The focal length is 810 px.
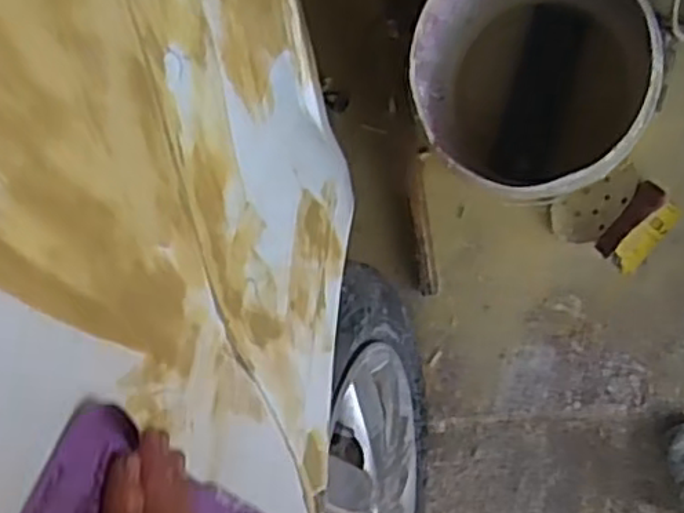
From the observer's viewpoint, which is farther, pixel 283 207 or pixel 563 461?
pixel 563 461

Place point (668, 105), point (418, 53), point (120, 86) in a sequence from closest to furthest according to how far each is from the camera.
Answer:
point (120, 86), point (418, 53), point (668, 105)

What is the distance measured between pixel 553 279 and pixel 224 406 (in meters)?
0.686

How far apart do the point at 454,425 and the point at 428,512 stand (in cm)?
14.3

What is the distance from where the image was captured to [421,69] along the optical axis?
922mm

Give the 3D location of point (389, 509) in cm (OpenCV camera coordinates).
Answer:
(5.7, 29.8, 93.6)

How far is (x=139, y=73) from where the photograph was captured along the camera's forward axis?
481 mm

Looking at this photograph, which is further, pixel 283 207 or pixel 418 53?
pixel 418 53

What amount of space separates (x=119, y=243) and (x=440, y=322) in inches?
29.45

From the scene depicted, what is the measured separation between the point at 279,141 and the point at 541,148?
0.468 metres

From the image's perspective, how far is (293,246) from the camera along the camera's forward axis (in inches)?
24.82

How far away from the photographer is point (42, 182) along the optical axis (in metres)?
0.391

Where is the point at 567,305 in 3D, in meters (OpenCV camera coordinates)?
(0.314, 0.067, 1.095)

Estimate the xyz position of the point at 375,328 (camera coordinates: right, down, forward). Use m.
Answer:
(0.040, 0.082, 0.910)

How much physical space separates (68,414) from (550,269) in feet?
2.673

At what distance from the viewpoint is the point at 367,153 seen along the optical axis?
1.174m

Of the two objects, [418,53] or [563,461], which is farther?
[563,461]

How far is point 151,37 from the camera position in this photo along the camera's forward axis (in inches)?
19.47

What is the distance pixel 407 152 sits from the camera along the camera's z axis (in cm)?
113.3

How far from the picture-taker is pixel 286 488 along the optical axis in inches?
21.87

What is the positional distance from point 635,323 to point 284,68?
2.001ft

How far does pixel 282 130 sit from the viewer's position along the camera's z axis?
685 mm

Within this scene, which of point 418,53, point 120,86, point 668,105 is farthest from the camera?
point 668,105
